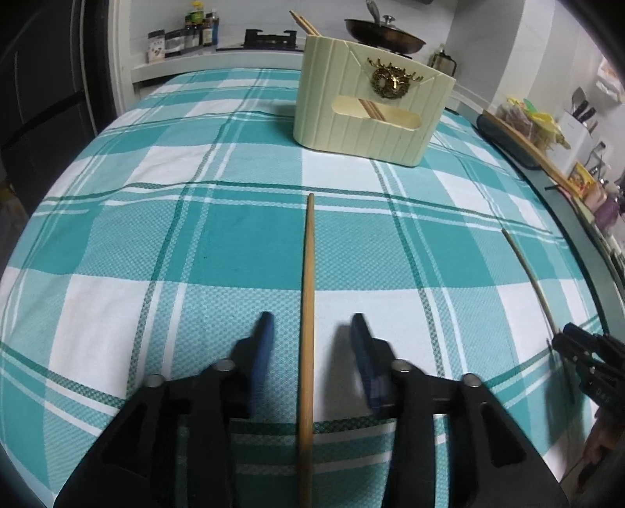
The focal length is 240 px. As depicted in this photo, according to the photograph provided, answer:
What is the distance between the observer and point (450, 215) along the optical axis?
0.214 meters

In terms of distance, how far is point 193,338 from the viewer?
0.112m

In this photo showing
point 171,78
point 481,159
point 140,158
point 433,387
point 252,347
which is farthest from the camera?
point 171,78

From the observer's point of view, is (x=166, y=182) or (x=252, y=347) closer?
(x=252, y=347)

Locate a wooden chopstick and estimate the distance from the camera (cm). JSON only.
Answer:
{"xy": [308, 273], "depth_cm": 14.7}

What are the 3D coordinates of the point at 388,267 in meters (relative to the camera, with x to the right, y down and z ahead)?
(0.053, 0.006, 0.160)

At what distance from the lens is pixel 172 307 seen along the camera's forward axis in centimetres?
12.0

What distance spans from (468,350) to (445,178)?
22.1cm

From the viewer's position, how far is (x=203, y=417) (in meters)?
0.052

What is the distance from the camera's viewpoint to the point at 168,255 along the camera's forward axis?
0.139m

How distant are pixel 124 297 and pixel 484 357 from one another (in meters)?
0.243

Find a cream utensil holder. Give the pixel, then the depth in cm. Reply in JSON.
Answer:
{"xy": [371, 109], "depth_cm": 19.9}

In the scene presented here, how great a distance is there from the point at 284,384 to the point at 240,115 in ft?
1.047

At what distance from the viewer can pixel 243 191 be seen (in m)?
0.185

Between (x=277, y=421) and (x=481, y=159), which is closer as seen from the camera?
(x=277, y=421)

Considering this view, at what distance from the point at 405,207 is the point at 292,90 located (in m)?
0.345

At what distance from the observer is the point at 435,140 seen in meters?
0.345

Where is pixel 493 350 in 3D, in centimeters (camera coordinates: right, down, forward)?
(13.4, 6.7, 13.0)

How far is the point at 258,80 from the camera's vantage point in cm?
41.3
